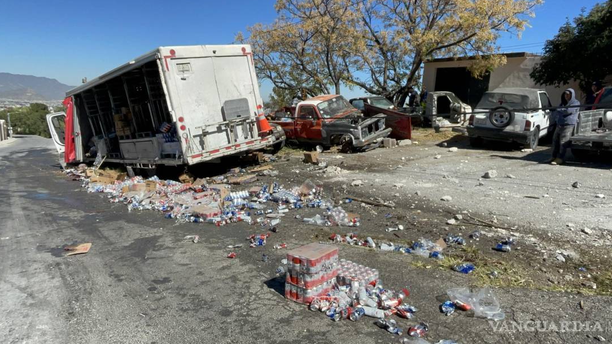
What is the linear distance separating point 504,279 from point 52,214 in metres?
7.67

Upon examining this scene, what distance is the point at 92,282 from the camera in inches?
170

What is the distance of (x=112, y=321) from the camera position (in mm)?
3490

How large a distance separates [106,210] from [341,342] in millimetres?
6314

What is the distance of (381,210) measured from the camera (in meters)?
6.34

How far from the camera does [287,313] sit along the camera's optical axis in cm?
346

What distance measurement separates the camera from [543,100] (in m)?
11.5

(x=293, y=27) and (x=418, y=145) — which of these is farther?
(x=293, y=27)

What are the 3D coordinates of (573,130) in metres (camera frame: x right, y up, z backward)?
(5.71, 0.89, -8.39)

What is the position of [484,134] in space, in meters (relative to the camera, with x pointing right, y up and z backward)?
(4.99, 1.05, -11.06)

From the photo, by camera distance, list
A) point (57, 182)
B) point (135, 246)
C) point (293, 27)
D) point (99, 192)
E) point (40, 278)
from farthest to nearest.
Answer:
point (293, 27)
point (57, 182)
point (99, 192)
point (135, 246)
point (40, 278)

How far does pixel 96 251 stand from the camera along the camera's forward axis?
5.37m

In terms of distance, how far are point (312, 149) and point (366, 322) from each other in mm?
10298

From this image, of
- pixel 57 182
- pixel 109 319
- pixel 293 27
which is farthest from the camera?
pixel 293 27

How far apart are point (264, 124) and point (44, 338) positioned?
306 inches

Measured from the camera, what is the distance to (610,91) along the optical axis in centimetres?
942

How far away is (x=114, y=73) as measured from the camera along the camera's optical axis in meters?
9.54

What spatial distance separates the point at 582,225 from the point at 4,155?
77.4 ft

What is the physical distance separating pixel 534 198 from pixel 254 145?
255 inches

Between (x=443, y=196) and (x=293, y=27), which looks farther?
(x=293, y=27)

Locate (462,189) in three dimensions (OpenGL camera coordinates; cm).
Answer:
(280, -31, -706)

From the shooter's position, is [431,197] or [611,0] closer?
[431,197]

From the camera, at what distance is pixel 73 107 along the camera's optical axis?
41.7 feet
